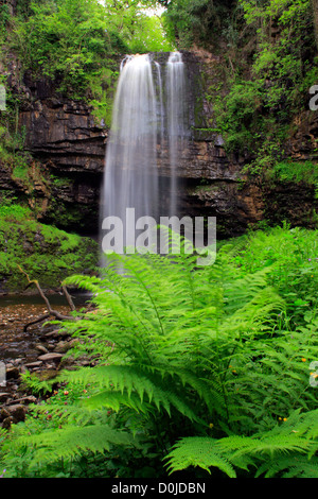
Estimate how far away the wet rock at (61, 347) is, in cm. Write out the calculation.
Endpoints: (55, 347), (70, 347)
Physical size: about 30.5 cm
Size in pixels = 70 - 55 = 15 px
Focal length: about 290 px
Distance from the camera = focal length * physical size / size in pixels = 290 * 30.5 / 15 = 589.7 cm
